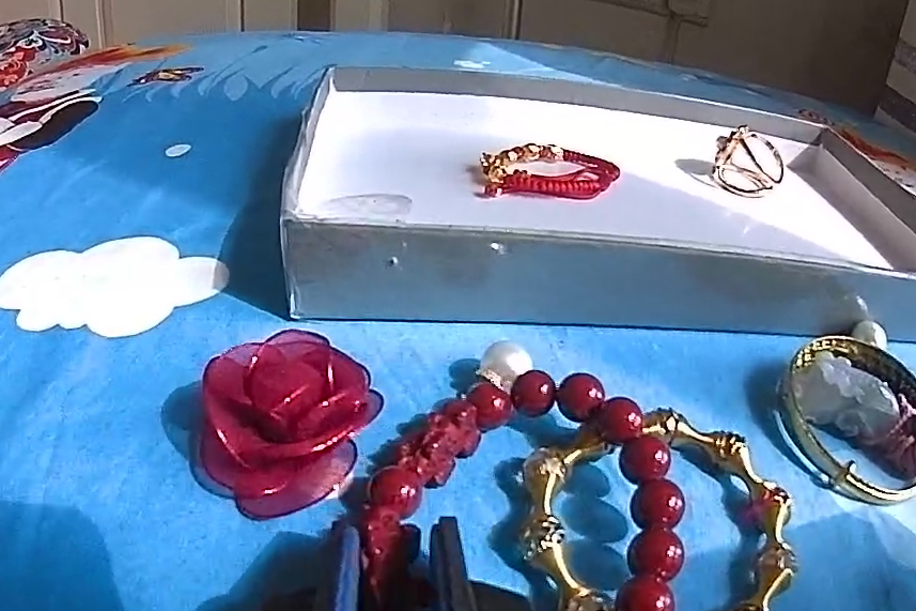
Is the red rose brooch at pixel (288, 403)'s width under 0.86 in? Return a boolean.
False
